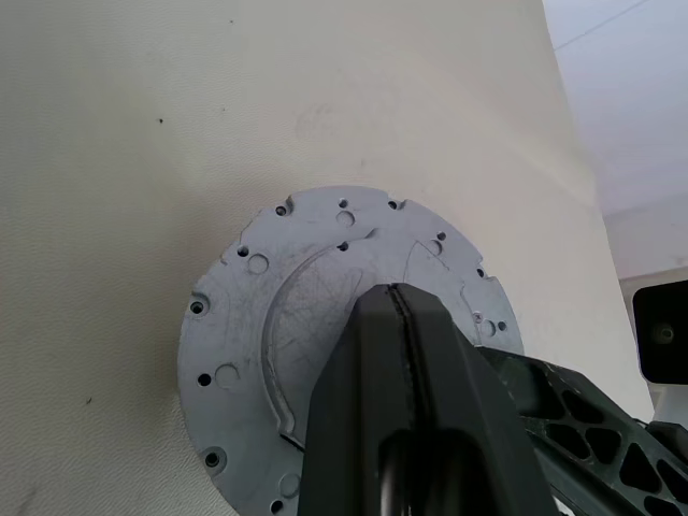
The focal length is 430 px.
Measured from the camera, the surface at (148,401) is 10.7 cm away.
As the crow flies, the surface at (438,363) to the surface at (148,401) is 7.9 cm.
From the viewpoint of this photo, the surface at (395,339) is 7.2 cm away.
